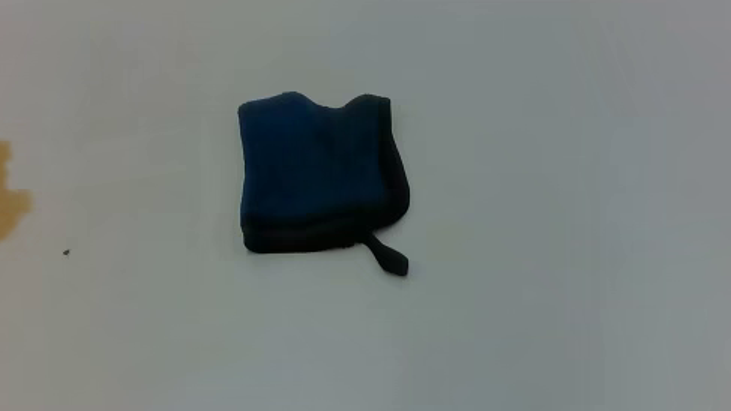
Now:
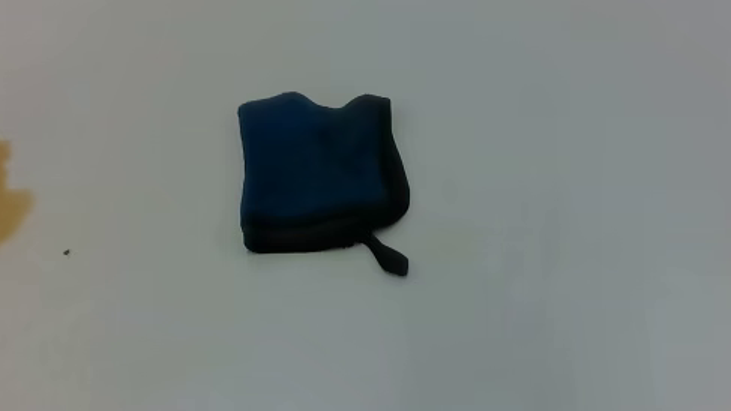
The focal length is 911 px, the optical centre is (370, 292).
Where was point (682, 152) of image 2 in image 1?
[682, 152]
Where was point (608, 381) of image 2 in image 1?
[608, 382]
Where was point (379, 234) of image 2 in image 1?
[378, 234]
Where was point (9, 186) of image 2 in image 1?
[9, 186]
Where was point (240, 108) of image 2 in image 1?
[241, 108]
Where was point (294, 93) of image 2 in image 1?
[295, 93]
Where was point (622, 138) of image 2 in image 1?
[622, 139]
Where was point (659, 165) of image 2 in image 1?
[659, 166]
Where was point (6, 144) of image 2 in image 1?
[7, 145]
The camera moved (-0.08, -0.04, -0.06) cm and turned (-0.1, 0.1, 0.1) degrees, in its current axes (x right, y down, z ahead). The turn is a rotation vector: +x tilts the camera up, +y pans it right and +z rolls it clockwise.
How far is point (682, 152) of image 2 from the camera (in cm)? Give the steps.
Match in image 1: (682, 152)
Lens distortion: small
With the camera's turn undone = (682, 152) rotated by (0.1, -0.1, -0.1) degrees = (680, 150)
Disparity in x = 680 - 682 = -2 px, too small to triangulate
Depth by eye ~ 61.7 cm
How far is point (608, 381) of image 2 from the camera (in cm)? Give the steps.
Match in image 1: (608, 382)
Lens distortion: small
With the camera's turn undone = (608, 382) rotated by (0.1, -0.1, -0.1) degrees = (606, 380)
Disparity in x = 606 - 608 = -2 px, too small to triangulate
Depth by eye ~ 52.5 cm
